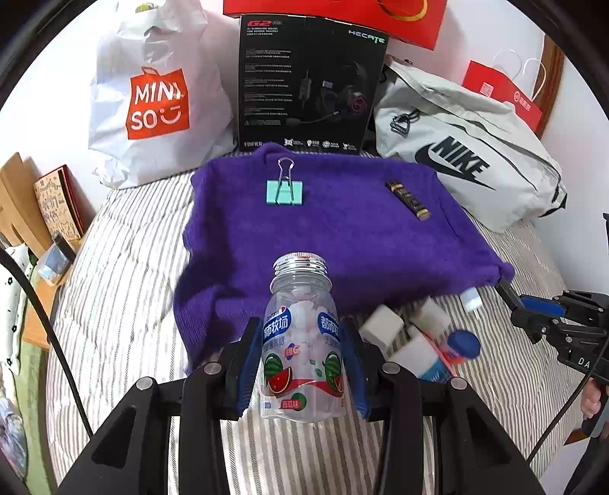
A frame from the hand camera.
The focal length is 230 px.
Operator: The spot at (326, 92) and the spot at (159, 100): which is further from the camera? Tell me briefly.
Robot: My answer is the spot at (326, 92).
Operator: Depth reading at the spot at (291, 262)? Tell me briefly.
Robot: 4.5 inches.
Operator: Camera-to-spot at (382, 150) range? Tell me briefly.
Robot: Around 14.5 inches.
